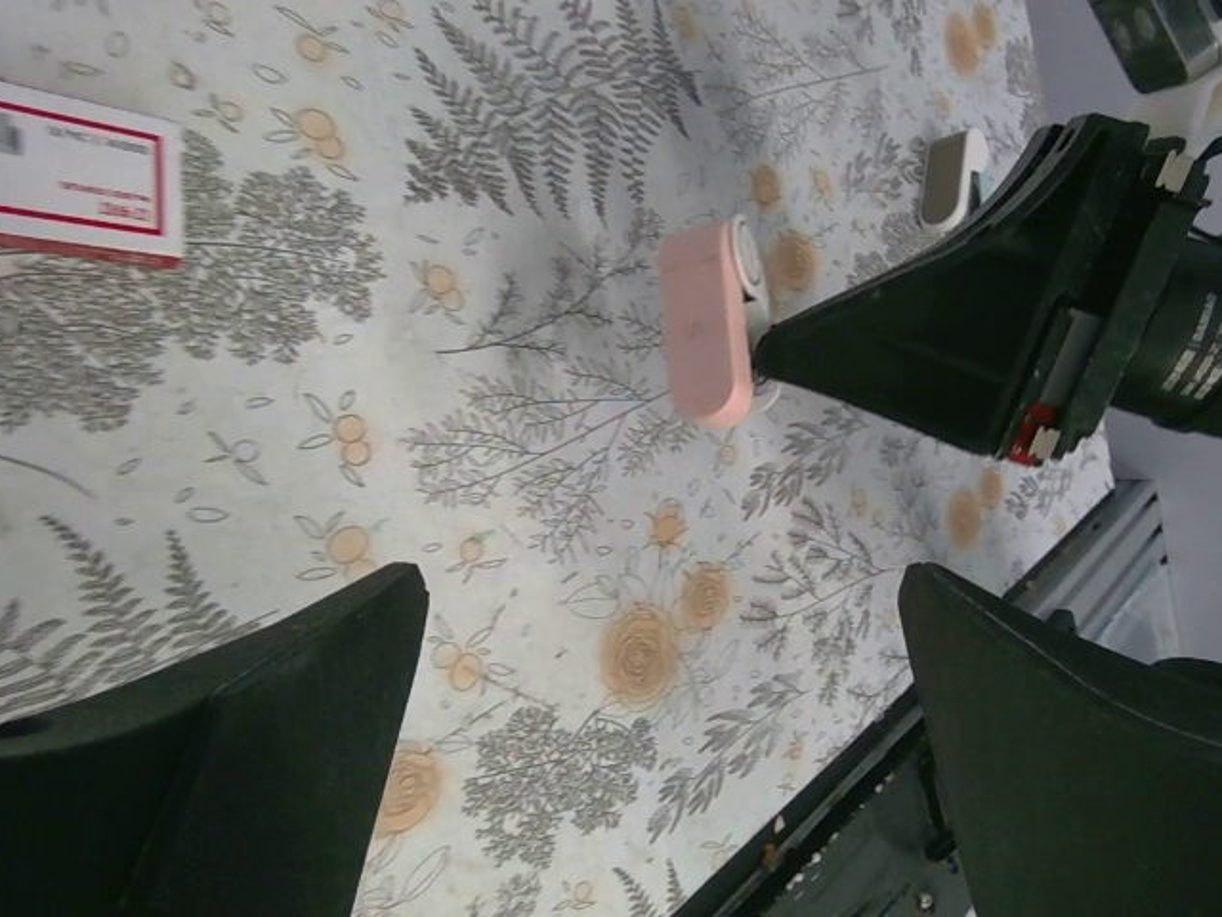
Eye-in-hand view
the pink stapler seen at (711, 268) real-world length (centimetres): 6.1
